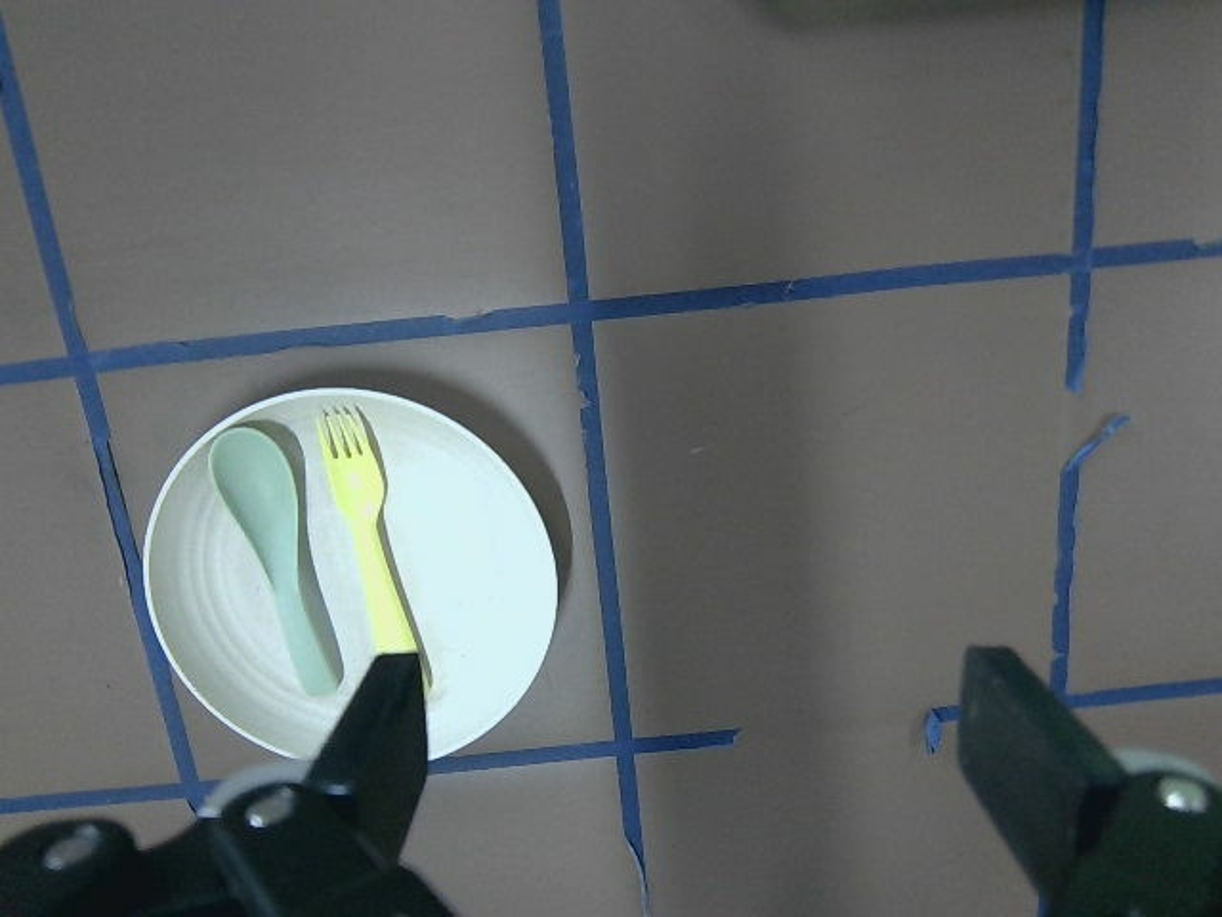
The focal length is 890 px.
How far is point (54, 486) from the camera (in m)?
0.440
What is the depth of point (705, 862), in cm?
50.9
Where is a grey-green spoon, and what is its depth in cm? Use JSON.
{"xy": [252, 476], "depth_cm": 44.2}
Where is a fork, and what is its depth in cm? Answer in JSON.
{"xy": [354, 472], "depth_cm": 43.2}
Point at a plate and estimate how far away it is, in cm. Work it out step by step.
Pixel: (468, 543)
Edge pixels: (146, 573), (556, 573)
Size in the image = 556 - 146 = 410 px
Actual size ≈ 20.2 cm
Distance = focal length * actual size / size in the image = 890 * 20.2 / 410 = 43.8 cm
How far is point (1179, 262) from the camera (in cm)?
42.4
